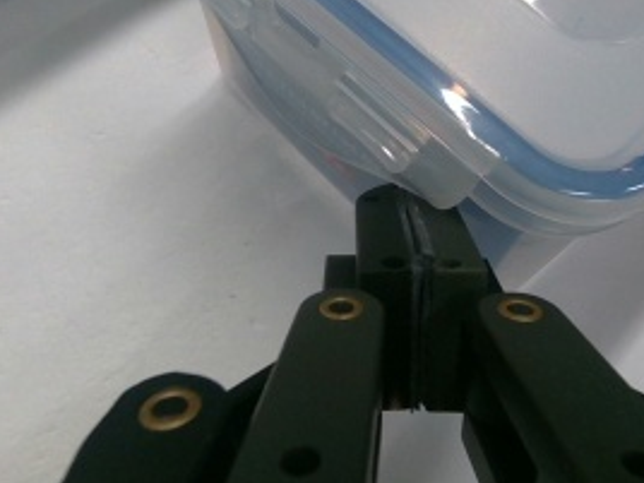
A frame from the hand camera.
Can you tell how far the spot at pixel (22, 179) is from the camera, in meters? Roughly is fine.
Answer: 0.15
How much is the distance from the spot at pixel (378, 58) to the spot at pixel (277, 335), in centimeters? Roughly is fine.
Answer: 8
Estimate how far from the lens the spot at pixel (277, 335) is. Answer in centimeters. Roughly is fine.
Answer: 13
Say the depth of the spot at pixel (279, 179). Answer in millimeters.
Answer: 151
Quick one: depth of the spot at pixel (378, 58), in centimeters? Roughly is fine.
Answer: 8
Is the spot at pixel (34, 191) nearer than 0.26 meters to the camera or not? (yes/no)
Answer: Yes
